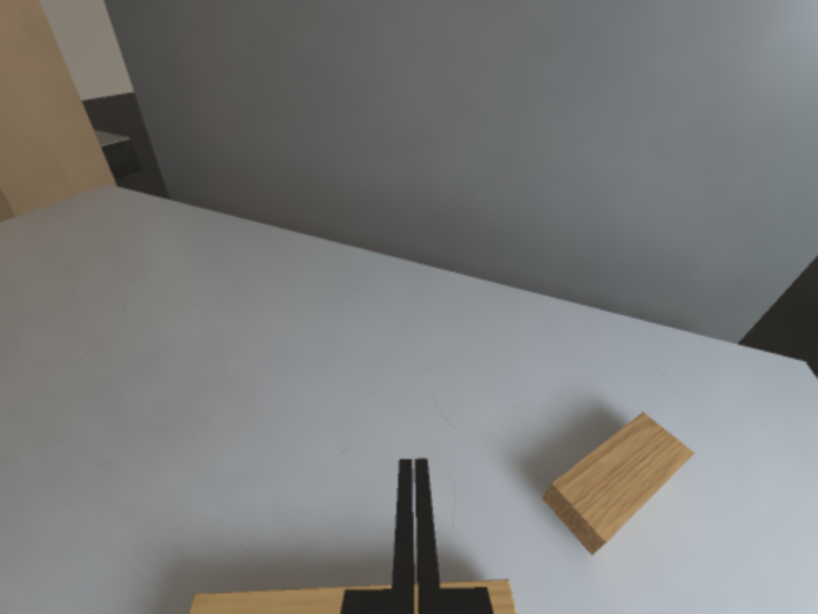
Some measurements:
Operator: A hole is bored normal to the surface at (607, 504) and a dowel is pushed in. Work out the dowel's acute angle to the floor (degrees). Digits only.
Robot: 90
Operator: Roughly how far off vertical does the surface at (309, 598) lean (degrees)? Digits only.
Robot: 90
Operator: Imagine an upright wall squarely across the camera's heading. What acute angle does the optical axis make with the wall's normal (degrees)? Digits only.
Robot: 39
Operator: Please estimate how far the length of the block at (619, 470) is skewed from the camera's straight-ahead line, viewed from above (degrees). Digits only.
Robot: 53
